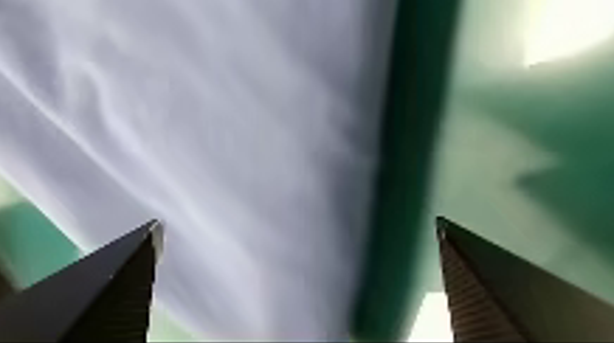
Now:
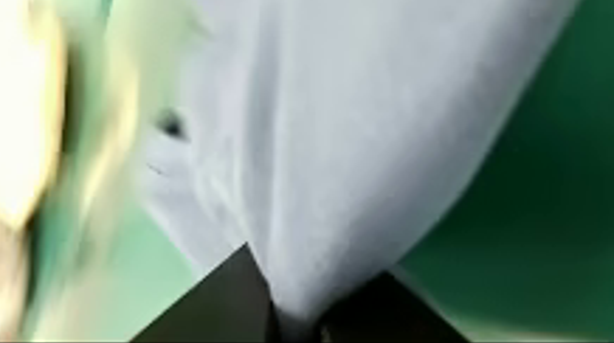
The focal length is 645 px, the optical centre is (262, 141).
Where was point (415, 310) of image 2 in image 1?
on the gripper
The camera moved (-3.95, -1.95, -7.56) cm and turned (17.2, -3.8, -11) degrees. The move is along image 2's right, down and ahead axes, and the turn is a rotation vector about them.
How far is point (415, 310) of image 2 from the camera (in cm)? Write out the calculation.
Match in image 1: it moves with the camera, so can't triangulate
Estimated depth ≈ 11.6 cm
